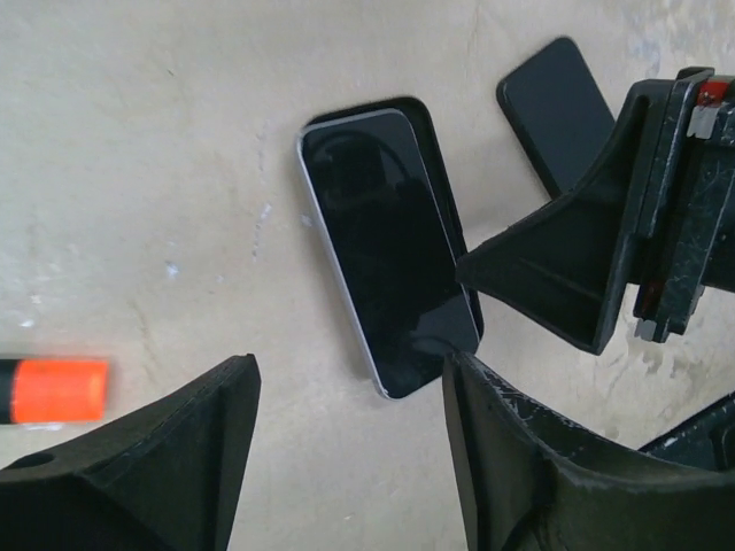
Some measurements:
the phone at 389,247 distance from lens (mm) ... 270
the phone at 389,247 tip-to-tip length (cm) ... 15
